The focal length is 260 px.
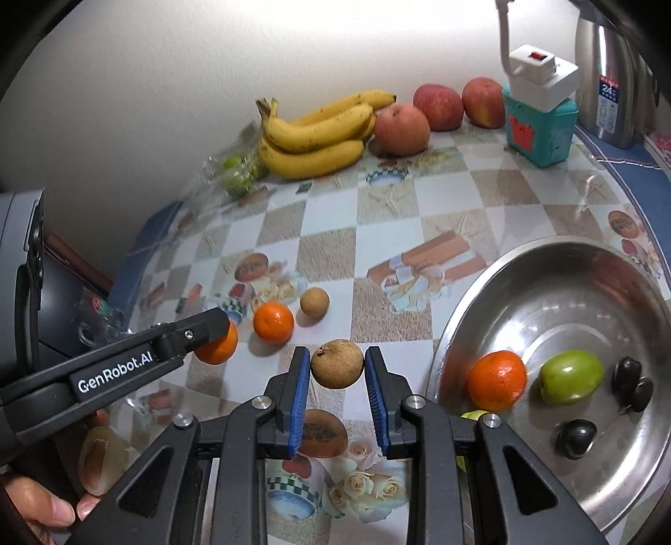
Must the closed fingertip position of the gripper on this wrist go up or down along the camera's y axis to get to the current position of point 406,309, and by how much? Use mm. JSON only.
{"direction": "up", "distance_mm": 20}

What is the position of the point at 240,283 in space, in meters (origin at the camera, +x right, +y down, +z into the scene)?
(-0.111, -0.006, 0.292)

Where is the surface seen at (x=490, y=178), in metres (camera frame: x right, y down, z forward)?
(0.169, -0.119, 0.224)

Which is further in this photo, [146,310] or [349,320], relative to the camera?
[146,310]

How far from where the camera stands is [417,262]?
0.705ft

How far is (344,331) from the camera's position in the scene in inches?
8.35

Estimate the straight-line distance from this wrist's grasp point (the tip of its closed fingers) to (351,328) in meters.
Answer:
0.08

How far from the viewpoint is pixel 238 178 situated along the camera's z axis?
370 mm

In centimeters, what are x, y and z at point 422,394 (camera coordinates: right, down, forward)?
(6.3, 7.5, 16.3)

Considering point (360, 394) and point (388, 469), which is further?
point (360, 394)

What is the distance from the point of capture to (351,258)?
245 millimetres

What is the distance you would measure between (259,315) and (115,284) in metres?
0.64

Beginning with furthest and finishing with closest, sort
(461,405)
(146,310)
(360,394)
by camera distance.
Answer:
(146,310) → (360,394) → (461,405)

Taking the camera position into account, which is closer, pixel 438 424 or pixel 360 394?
pixel 438 424

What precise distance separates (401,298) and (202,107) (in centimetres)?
51.1

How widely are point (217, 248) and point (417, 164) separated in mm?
298

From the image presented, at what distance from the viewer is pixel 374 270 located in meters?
0.23

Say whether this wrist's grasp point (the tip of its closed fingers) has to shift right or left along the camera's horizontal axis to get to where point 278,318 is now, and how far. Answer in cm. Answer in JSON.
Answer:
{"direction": "left", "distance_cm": 4.8}

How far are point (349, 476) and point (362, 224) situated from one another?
0.23m

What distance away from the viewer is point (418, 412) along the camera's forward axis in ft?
0.23

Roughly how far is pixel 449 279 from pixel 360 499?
0.608 feet

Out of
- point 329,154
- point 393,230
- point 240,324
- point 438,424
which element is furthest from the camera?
point 329,154

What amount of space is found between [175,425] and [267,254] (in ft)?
0.83

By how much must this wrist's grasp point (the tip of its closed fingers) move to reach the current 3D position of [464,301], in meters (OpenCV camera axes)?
(0.083, -0.028, 0.022)

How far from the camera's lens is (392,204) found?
0.26 metres

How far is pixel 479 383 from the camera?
12.6cm

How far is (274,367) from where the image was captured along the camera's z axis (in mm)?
221
